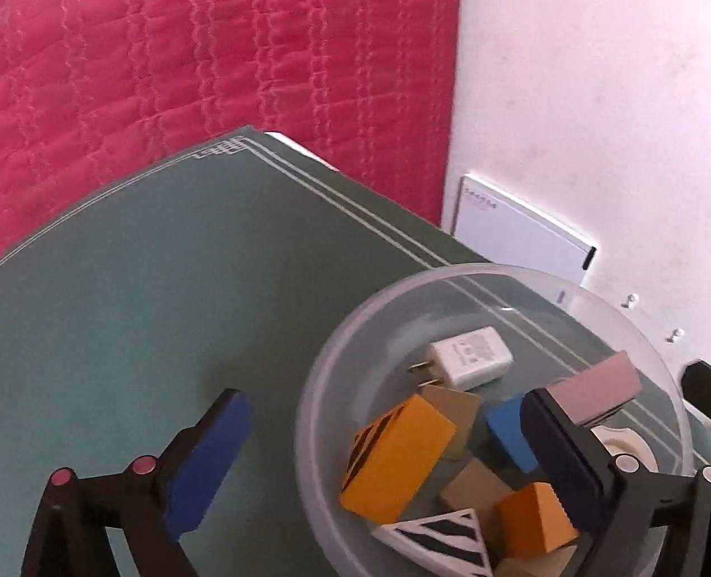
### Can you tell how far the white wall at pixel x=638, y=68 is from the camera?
0.371 m.

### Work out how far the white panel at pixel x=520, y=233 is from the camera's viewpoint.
It's roughly 0.789 m from the lens.

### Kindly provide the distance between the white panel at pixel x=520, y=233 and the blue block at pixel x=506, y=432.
The distance is about 0.750 m.

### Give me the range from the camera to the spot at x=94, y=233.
It's about 0.328 m away.

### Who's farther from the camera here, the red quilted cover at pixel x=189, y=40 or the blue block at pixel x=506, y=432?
The red quilted cover is more distant.

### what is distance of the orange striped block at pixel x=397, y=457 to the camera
Close to 0.135 m.

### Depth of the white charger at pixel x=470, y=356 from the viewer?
Depth: 0.185 m.

